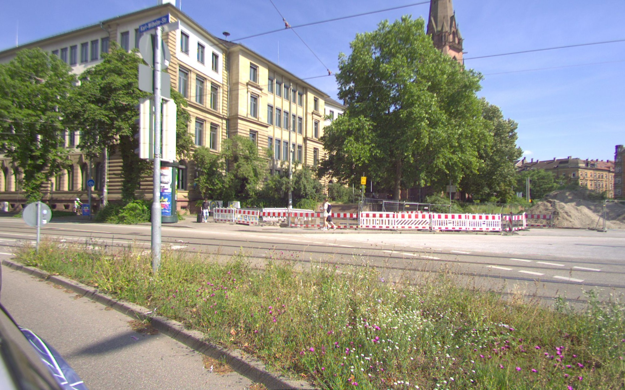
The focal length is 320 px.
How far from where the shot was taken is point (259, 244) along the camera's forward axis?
12.0 metres

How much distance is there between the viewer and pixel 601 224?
25.1 meters

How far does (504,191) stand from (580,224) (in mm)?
44510

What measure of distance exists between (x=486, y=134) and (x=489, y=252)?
27390 mm

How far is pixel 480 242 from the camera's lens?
13511mm

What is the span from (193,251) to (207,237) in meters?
4.38

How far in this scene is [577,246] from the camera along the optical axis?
12359mm

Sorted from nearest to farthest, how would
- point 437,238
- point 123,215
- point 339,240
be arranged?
point 339,240
point 437,238
point 123,215

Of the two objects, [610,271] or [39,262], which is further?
[610,271]

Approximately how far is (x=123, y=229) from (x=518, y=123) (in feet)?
143

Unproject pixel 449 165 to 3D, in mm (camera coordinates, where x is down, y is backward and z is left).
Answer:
(-2963, -35439, -15443)

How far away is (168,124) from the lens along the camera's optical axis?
5967 millimetres

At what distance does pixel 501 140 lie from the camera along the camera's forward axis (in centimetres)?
4079

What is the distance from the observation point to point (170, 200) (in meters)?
23.4

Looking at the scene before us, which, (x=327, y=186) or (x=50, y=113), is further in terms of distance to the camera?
(x=327, y=186)

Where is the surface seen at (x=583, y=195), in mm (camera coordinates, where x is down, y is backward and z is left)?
(126, -34656, -29438)

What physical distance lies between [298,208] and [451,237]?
14325mm

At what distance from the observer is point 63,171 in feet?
118

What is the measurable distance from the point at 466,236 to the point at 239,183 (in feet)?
69.9

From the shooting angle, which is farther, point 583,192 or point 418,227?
point 583,192

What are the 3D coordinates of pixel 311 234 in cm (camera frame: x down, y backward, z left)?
(210, -1704, -19)

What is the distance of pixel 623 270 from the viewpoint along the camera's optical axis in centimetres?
748

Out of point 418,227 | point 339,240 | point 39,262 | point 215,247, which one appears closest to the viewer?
point 39,262
